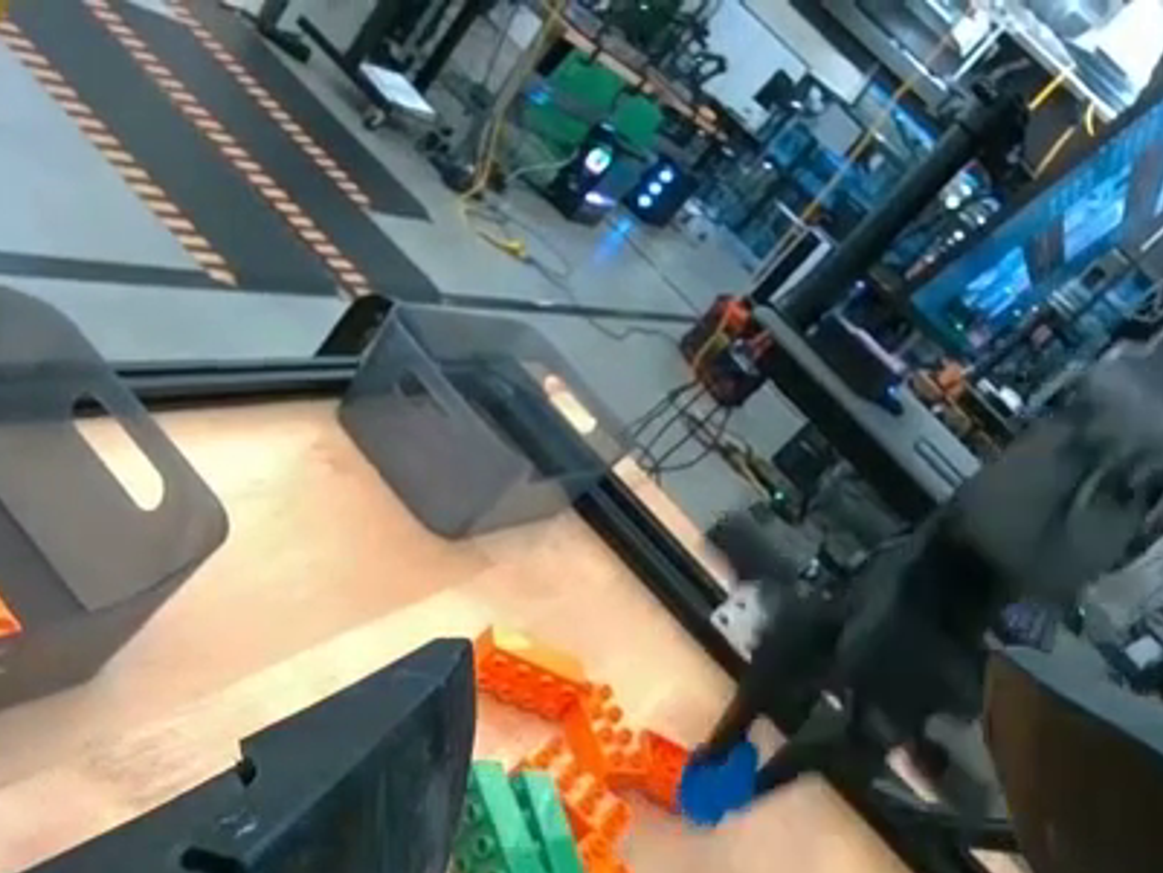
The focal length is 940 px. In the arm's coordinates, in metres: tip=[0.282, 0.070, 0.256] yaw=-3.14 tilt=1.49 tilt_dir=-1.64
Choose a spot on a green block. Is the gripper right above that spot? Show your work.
Green block: at (535, 784)
Going straight down, the gripper lands: below the picture
Error right in the picture ≈ 0.109 m
Error up in the picture ≈ 0.263 m
Picture right, in the arm's axes = (cos(yaw), sin(yaw)) = (cos(-3.14), sin(-3.14)) = (-1.000, -0.002)
Picture up, in the arm's axes = (-sin(yaw), cos(yaw)) = (0.002, -1.000)
Move = error right × picture right + error up × picture up = 0.109 × (-1.000, -0.002) + 0.263 × (0.002, -1.000) = (-0.108, -0.263) m
Goal = tip + move = (0.282, 0.070) + (-0.108, -0.263) = (0.174, -0.193) m
Distance to move = √((-0.108)² + (-0.263)²) = 0.284 m
Lined up (within 0.02 m)? 0.284 ≥ 0.02, so no
